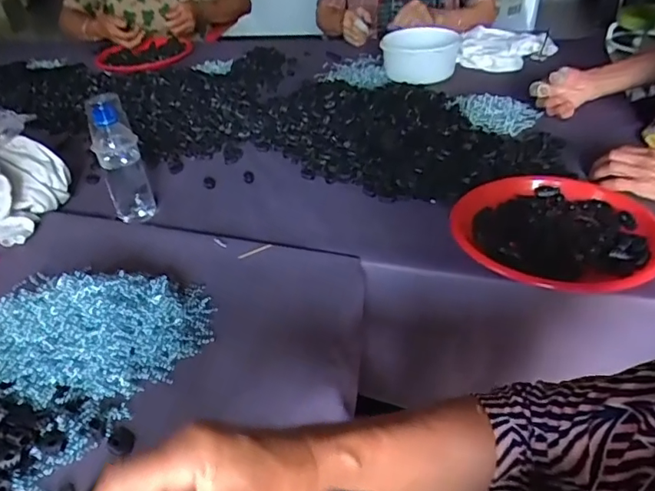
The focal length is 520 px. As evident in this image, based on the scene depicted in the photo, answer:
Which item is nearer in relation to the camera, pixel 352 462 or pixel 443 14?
pixel 352 462

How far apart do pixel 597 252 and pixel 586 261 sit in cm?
2.5

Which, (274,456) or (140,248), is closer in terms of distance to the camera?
(274,456)

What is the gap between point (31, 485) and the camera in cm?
41.5

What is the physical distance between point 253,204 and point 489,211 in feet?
1.09

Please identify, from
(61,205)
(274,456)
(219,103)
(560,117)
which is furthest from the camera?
(219,103)

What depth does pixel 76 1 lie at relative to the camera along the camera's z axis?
1.58 meters

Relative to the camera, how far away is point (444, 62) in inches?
44.42

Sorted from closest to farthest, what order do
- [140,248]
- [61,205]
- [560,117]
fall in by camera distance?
[140,248] < [61,205] < [560,117]

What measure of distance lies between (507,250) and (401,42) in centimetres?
65.6

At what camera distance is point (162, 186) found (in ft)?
2.74

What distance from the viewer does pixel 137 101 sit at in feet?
3.44

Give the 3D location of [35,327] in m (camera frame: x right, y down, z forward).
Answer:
(-0.290, 0.081, 0.491)

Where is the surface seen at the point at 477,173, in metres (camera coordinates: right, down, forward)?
(0.218, -0.106, 0.790)

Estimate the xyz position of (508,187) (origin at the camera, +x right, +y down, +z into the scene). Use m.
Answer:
(0.250, -0.081, 0.752)

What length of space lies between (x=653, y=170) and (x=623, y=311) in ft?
0.76

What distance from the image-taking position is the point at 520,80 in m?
1.20

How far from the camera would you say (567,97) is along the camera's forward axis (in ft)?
3.05

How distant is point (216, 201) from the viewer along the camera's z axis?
78.6cm

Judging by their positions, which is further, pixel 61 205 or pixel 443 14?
pixel 443 14

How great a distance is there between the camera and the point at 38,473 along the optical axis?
1.388ft

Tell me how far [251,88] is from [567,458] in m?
1.08

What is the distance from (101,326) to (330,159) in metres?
0.48
